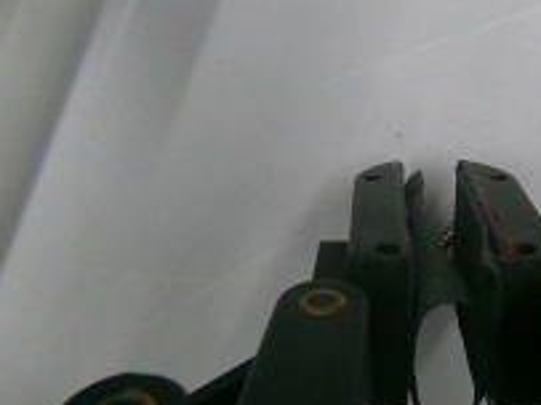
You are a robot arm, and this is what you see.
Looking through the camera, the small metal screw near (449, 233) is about 0.09 meters away.
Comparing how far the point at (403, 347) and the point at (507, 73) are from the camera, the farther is the point at (507, 73).
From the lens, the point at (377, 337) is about 0.07 meters away.
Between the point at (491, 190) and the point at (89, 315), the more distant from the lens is the point at (89, 315).
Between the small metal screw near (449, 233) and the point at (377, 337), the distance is 0.03 meters.
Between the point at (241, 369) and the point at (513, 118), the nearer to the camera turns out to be the point at (241, 369).
